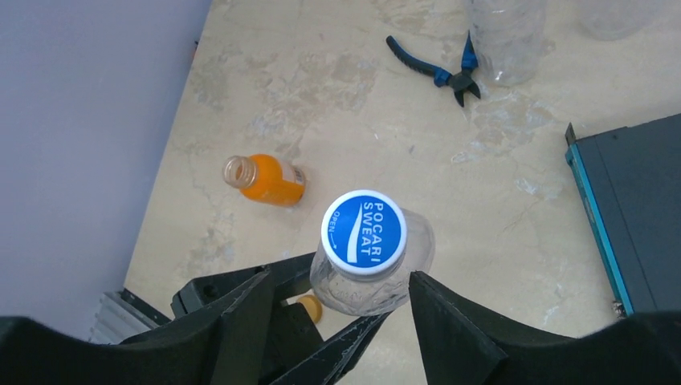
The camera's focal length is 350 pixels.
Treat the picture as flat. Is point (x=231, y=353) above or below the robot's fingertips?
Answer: Point (x=231, y=353) appears below the robot's fingertips in the picture.
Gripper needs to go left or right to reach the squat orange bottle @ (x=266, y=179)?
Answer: From what I can see, left.
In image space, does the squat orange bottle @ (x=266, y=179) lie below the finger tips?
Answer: No.
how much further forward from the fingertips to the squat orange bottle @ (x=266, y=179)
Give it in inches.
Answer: Approx. 10.0 inches.
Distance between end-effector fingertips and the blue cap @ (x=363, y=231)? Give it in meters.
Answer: I estimate 0.038 meters.
